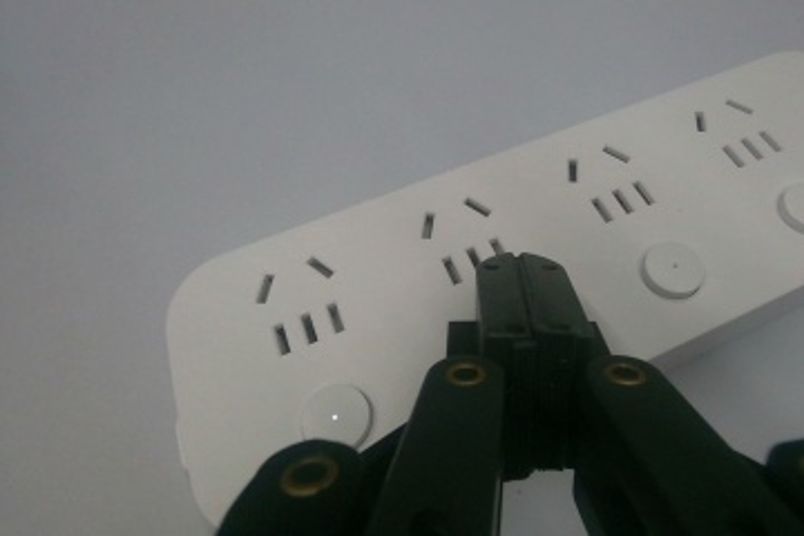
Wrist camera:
The estimated width of the round button located at (x=673, y=269) is 1.5 cm.
The image puts the power strip located at (x=720, y=197) at a depth of 12.7 cm.
From where the picture was taken, the round button located at (x=673, y=269) is about 11.6 cm away.
